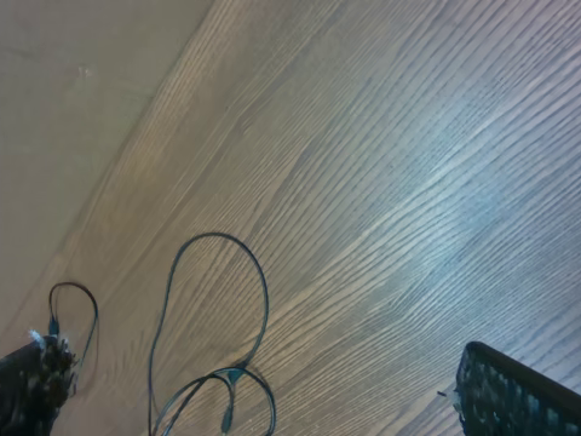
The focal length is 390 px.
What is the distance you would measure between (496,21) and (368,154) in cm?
16.8

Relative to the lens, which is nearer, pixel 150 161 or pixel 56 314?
pixel 150 161

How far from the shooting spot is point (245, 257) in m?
0.517

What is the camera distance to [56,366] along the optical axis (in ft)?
0.274

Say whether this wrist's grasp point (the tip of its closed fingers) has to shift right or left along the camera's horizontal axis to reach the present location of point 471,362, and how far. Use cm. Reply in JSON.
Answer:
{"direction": "right", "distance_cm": 4.7}

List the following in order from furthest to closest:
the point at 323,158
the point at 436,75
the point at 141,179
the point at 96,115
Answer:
the point at 141,179 > the point at 96,115 > the point at 323,158 > the point at 436,75

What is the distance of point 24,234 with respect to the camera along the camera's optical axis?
2.151 ft

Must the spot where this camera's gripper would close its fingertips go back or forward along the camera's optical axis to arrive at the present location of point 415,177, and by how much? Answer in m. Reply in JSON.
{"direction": "forward", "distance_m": 0.317}

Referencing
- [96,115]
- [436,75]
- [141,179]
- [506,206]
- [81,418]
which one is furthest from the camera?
[81,418]

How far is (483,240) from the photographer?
38.2 centimetres

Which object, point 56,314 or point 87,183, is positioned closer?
point 87,183

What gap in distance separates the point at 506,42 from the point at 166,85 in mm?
446

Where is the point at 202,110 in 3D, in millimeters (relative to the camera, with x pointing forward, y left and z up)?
(551, 125, 152)

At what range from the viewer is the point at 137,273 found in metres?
0.622

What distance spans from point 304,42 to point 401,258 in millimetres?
276

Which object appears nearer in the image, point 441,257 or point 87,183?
point 441,257

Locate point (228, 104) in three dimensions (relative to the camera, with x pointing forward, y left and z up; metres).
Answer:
(0.528, 0.085, 0.153)

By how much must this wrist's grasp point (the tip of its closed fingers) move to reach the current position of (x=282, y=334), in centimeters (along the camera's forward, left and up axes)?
(39.7, 0.5, -11.2)

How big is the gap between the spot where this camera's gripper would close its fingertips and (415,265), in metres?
0.346

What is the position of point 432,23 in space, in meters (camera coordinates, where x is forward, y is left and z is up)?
(0.401, -0.143, 0.196)

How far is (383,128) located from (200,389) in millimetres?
432

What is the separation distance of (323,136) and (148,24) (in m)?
0.282

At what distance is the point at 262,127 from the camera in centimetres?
50.2

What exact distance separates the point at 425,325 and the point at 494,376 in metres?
0.348

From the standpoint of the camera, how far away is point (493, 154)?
0.377m

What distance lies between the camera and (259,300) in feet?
1.665

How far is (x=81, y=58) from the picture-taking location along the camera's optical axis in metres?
0.488
